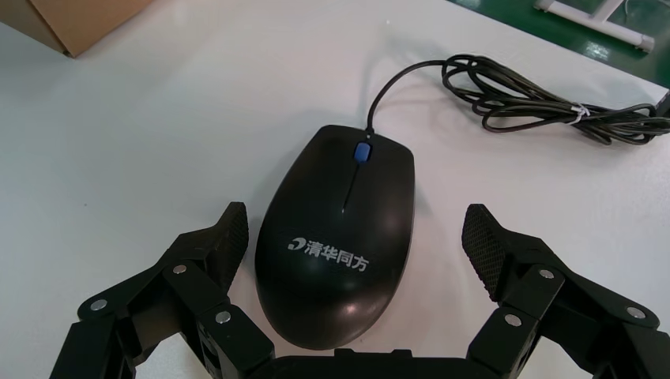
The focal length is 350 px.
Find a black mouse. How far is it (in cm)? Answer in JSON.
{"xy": [336, 229], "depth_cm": 13.7}
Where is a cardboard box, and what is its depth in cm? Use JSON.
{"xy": [68, 24], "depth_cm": 20.6}
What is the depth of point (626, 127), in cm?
21.2
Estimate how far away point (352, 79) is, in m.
0.237
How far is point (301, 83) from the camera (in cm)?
23.0
